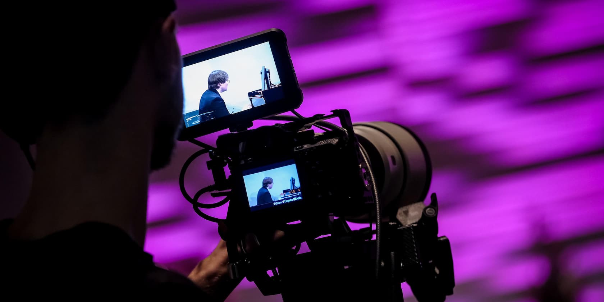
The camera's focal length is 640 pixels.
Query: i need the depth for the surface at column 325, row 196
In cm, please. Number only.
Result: 58.6
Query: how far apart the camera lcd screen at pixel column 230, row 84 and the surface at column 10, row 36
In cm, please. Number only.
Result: 25.3
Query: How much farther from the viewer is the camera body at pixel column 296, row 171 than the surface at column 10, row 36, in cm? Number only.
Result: 16.6
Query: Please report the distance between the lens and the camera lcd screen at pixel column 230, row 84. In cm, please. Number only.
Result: 64.7
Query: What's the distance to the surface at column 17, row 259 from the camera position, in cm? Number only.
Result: 40.8
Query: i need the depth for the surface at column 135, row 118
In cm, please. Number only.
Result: 45.4
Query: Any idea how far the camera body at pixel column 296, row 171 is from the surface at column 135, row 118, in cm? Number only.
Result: 18.3
